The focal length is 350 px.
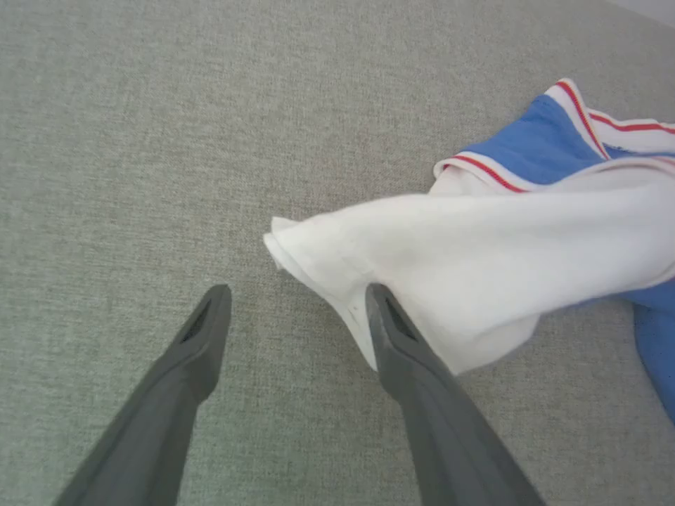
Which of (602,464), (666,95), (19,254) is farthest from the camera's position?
(666,95)

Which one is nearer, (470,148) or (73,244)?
(73,244)

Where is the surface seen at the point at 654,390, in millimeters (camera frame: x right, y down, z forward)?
(140, 61, 159)

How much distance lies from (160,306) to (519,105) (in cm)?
20.0

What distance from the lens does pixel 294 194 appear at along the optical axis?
139 mm

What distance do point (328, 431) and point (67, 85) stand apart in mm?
173

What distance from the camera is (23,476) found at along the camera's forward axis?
0.322 feet

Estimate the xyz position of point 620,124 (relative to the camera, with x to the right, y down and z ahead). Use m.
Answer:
(0.163, -0.074, 0.204)

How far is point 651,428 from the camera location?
155 millimetres

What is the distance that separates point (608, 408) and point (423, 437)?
0.132 m

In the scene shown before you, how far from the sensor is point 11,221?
0.371 feet

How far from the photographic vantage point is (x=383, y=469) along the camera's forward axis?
124 millimetres

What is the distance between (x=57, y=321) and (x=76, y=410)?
0.030 m

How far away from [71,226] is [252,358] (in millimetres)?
81

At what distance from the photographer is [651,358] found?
0.158 m

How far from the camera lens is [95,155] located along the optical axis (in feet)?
0.414

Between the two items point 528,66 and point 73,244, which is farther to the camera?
point 528,66

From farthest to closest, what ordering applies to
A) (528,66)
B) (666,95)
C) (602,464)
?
1. (666,95)
2. (528,66)
3. (602,464)

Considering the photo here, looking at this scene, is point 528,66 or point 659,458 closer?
point 659,458

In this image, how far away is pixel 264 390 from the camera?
4.68 inches

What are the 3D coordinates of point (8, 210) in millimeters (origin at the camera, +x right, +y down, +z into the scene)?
(-119, -15, 114)

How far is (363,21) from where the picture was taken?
0.185 metres
